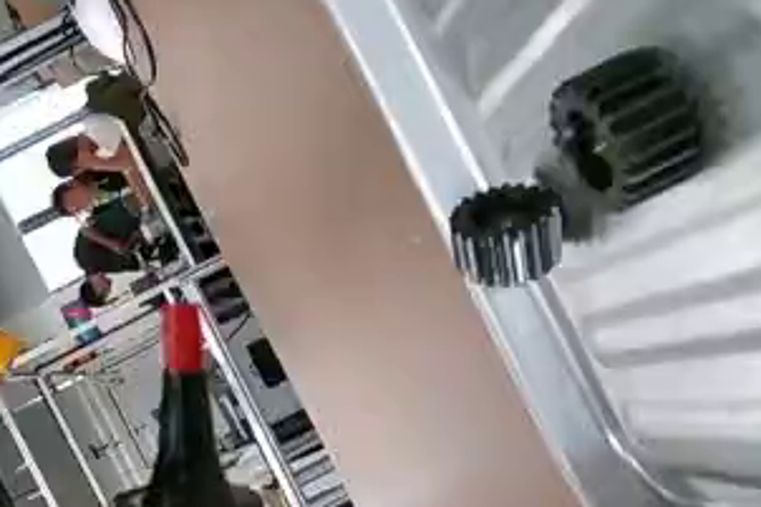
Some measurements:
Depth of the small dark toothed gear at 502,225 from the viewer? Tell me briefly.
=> In camera coordinates, the small dark toothed gear at 502,225 has a depth of 7.6 inches.
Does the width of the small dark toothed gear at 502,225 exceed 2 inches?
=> No.
